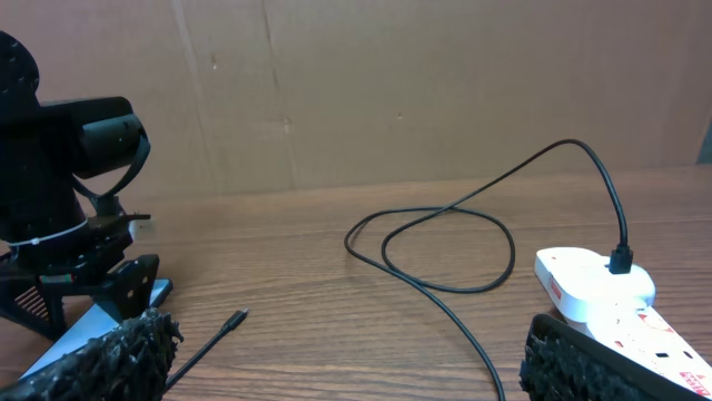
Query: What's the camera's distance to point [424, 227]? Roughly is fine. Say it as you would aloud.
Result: nineteen inches
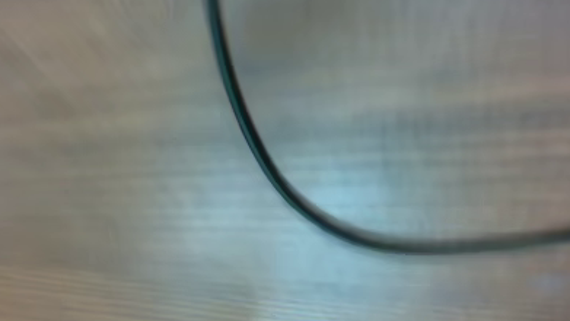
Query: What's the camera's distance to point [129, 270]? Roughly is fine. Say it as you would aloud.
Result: ten inches
